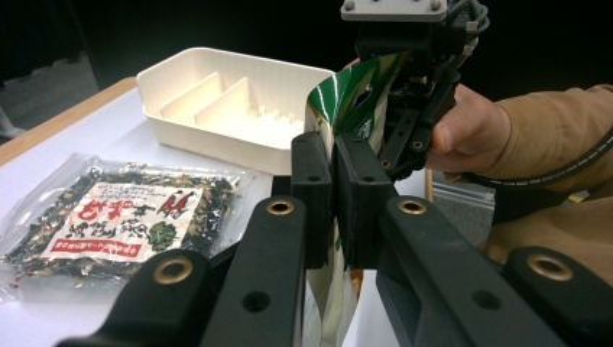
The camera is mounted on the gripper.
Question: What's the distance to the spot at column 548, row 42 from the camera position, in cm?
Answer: 70.9 centimetres

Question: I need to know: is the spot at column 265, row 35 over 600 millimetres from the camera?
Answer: yes

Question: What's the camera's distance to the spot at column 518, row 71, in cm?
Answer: 77.2 centimetres

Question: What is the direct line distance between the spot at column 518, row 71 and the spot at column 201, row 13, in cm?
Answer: 93.6 centimetres

